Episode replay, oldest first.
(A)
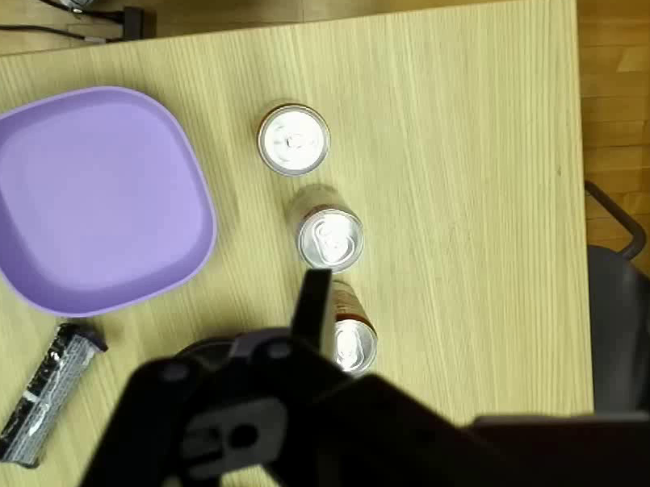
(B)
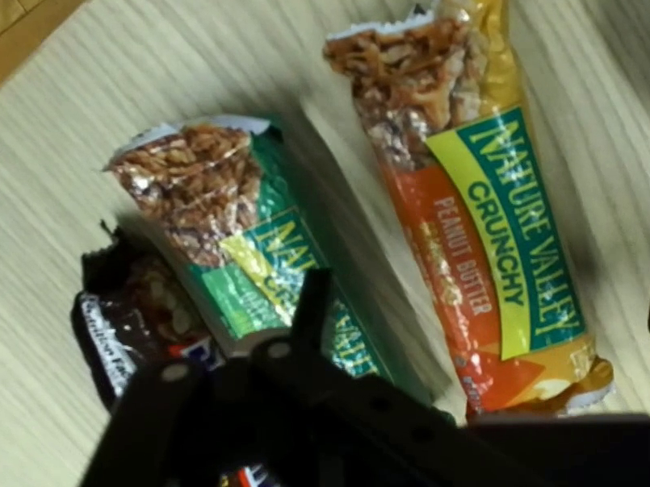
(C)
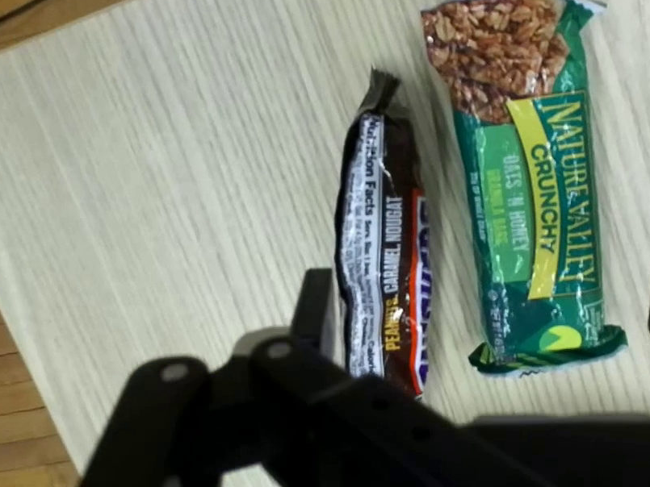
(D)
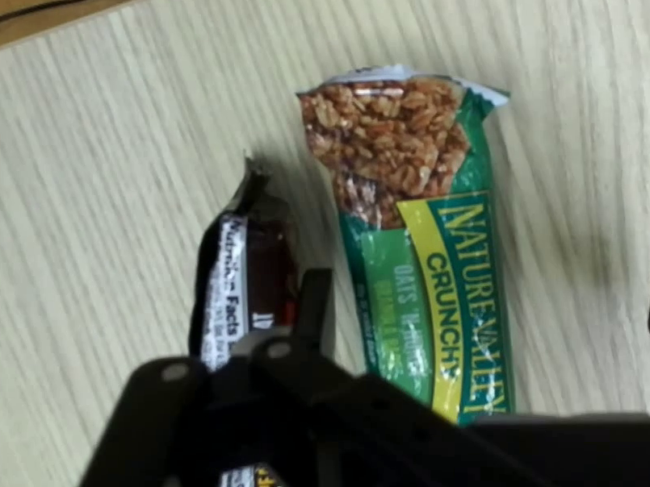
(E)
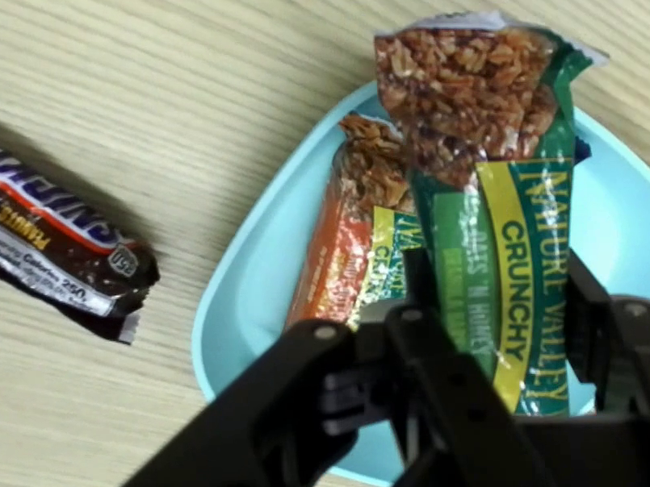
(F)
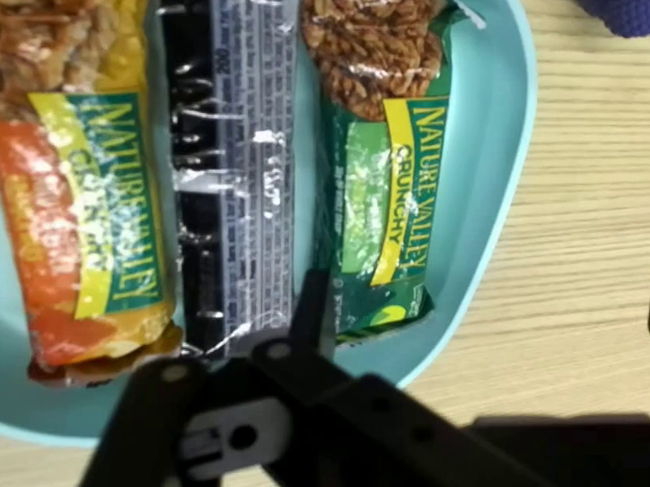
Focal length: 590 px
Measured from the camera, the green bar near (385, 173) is 18.7 centimeters away.
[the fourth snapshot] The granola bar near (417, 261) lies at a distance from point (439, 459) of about 8.2 centimeters.
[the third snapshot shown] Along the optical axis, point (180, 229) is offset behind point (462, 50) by 5.1 centimeters.
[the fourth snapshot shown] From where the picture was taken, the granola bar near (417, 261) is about 15.6 centimeters away.
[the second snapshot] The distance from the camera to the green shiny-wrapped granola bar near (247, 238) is 16.6 centimeters.
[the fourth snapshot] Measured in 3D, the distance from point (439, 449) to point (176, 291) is 12.9 centimeters.
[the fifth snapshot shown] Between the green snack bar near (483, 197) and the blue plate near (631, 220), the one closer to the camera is the green snack bar.
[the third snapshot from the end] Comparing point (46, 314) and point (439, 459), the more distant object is point (46, 314).
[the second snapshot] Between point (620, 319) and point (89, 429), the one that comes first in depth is point (620, 319).
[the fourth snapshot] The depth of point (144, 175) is 18.5 centimeters.
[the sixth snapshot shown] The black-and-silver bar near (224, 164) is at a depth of 17.0 centimeters.
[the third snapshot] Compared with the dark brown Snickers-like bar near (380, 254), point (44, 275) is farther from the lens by 5.4 centimeters.
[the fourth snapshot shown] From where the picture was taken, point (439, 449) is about 8.0 centimeters away.
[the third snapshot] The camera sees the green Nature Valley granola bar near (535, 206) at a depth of 18.6 centimeters.
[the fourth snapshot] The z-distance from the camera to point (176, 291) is 19.2 centimeters.
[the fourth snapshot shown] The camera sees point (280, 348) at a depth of 11.4 centimeters.
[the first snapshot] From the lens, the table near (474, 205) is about 59.3 centimeters away.
